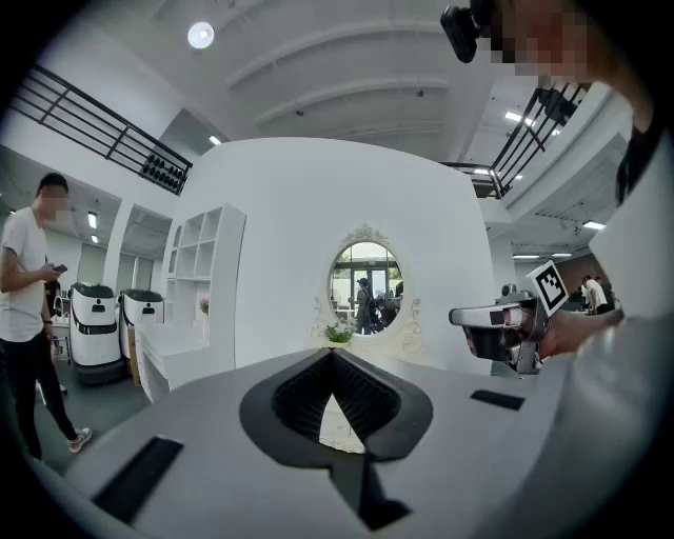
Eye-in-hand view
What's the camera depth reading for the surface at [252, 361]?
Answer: Approx. 110.8 centimeters.
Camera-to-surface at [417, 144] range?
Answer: Approx. 384.5 centimeters.
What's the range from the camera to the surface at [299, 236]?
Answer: Approx. 114.2 centimeters.
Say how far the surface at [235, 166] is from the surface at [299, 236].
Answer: Approx. 154.1 centimeters.
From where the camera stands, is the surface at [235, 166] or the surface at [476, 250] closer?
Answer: The surface at [476, 250].
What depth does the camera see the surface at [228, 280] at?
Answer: Approx. 117.4 centimeters.
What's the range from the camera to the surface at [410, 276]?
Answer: Approx. 86.7 centimeters.
